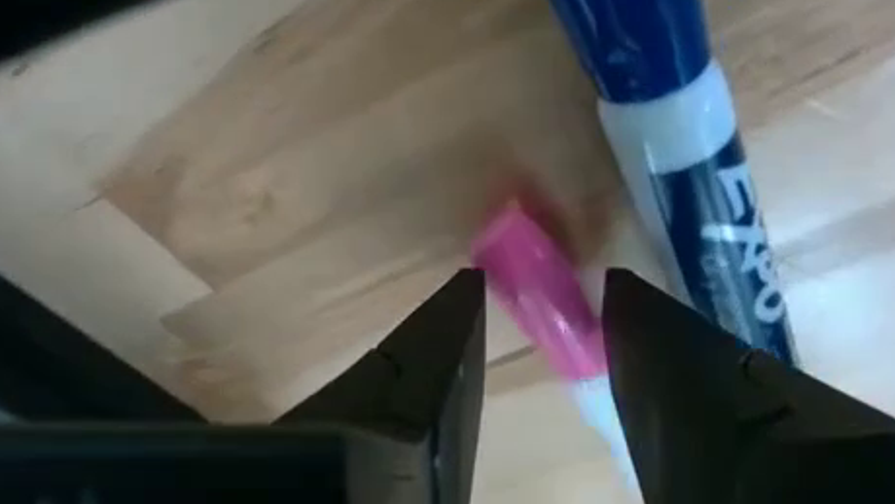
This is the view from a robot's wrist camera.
To avoid the blue-capped marker at <662, 127>, does the gripper go right or left? -> left
Considering only the image's vertical axis, to reach the blue-capped marker at <662, 127>, which way does the pink-capped marker at <534, 292> need to move? -> up
